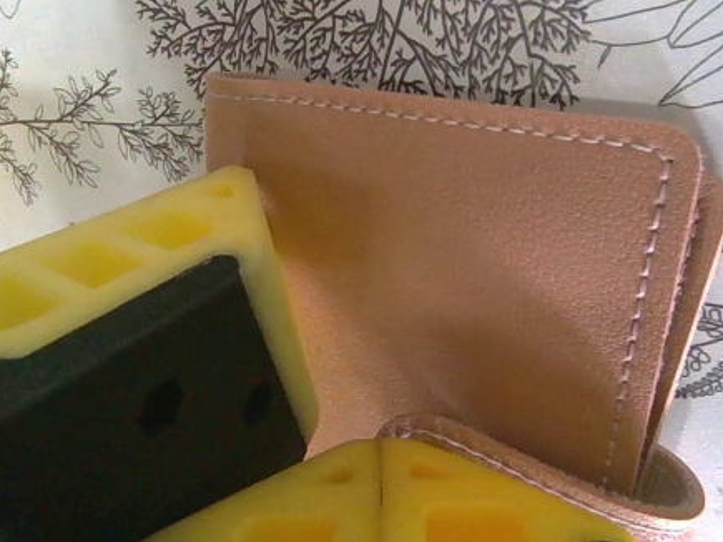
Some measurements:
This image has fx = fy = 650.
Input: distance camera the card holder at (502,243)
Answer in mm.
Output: The z-distance from the camera to the card holder at (502,243) is 90 millimeters.
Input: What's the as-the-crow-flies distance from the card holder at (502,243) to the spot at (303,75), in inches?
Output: In the real scene, the card holder at (502,243) and the spot at (303,75) are separated by 1.7 inches, point to point.
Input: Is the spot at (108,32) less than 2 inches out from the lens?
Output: no
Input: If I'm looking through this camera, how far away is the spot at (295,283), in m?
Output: The z-distance from the camera to the spot at (295,283) is 0.112 meters.
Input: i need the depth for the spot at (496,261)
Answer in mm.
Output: From the lens, the spot at (496,261) is about 92 millimeters away.
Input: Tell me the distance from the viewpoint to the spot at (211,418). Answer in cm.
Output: Measured from the camera, the spot at (211,418) is 7.3 centimeters away.
